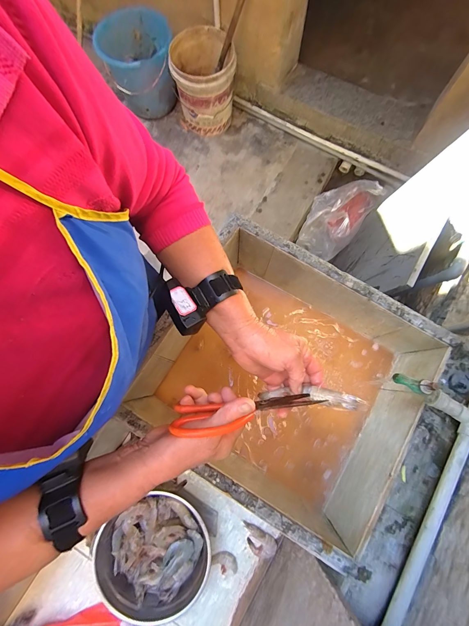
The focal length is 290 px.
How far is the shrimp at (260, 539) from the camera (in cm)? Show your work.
Endpoints: (242, 522), (277, 545)
True size: about 9.0 cm
Size in the image = sqrt((277 - 242)^2 + (545 - 522)^2) = 42 px
Distance from the camera = focal length * true size / size in the image = 290 * 9.0 / 42 = 62.1 cm
